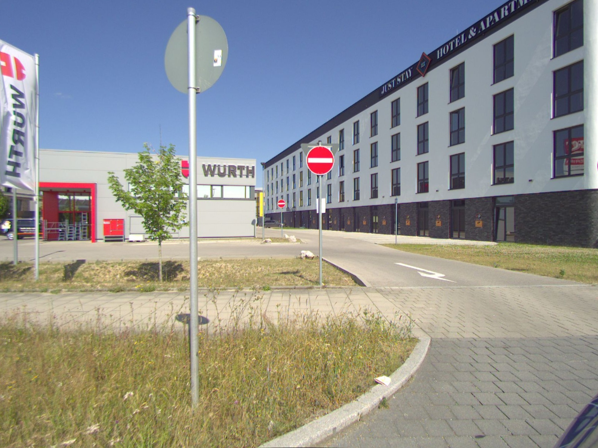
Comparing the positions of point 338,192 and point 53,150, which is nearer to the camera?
point 53,150

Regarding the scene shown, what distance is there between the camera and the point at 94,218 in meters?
28.2

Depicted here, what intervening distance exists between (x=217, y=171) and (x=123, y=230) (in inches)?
337

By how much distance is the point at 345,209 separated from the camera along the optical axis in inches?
1793

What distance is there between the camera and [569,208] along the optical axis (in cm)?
1934

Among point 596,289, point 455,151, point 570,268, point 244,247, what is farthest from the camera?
point 455,151

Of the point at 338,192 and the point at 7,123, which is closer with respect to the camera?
the point at 7,123

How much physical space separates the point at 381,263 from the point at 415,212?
21.1m

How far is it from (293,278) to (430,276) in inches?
128

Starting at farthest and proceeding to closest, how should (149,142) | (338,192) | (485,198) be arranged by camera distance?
(338,192), (485,198), (149,142)

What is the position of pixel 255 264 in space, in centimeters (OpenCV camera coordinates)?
(-162, 144, 1387)

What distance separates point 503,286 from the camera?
7.27m

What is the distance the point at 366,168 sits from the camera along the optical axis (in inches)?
1584

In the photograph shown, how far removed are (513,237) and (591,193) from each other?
5537 mm

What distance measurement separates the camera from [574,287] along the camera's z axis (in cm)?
722

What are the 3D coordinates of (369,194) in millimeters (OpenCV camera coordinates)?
(7572, -3089, 39803)

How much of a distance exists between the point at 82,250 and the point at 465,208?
24.9 m

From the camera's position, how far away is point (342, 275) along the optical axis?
9.16 m

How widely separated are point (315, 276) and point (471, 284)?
11.1 ft

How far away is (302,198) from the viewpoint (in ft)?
202

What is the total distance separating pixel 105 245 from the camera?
2499cm

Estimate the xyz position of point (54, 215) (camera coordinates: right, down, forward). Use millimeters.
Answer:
(-20589, -644, 31393)

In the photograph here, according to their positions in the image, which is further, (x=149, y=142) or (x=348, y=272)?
(x=149, y=142)
